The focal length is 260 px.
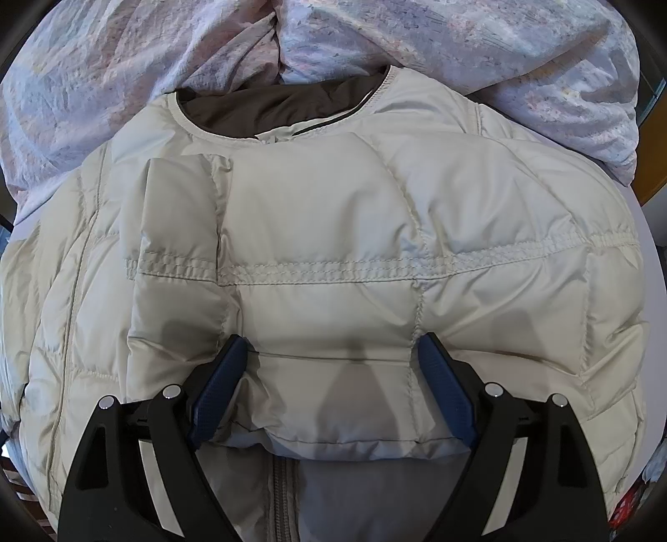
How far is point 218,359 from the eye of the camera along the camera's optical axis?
84 mm

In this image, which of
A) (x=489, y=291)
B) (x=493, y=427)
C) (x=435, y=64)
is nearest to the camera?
(x=493, y=427)

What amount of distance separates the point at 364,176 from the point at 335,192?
0.015m

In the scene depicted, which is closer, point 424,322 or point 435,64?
point 424,322

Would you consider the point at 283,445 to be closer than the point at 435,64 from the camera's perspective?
Yes

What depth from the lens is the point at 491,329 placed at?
0.330 feet

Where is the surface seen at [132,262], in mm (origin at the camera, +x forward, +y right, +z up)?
(82, -82, 3)

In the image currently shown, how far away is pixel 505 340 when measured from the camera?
0.099 m

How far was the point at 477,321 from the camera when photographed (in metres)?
0.102

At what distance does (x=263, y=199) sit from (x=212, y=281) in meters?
0.042

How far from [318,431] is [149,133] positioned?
0.778ft

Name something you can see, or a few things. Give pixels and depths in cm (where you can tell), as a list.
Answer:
- jacket (334, 209): 10.4 cm
- rumpled floral blanket (417, 33)

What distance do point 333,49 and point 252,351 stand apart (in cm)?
22.8

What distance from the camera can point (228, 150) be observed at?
15.5 cm

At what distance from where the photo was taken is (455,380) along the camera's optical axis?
0.073 m

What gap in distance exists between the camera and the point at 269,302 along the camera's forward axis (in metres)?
0.103

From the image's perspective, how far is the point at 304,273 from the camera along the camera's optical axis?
0.104 metres

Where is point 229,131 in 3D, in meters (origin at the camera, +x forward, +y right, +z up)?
(0.161, -0.078, 0.104)
